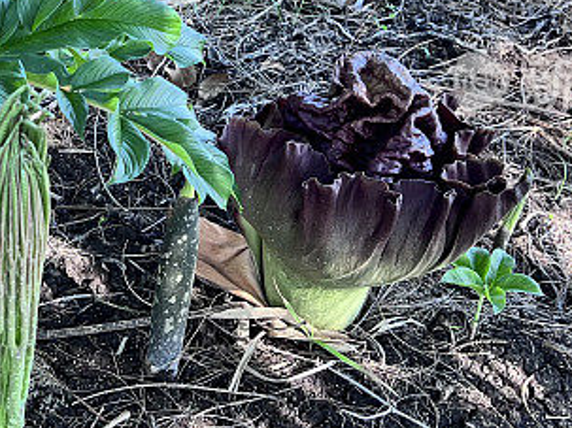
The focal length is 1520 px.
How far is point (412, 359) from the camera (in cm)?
145.9
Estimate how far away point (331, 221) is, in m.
1.306
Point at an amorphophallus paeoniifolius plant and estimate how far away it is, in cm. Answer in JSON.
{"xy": [359, 189], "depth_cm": 128.9}
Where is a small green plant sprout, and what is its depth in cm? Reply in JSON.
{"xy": [489, 279], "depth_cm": 143.3}
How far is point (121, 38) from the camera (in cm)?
110.3
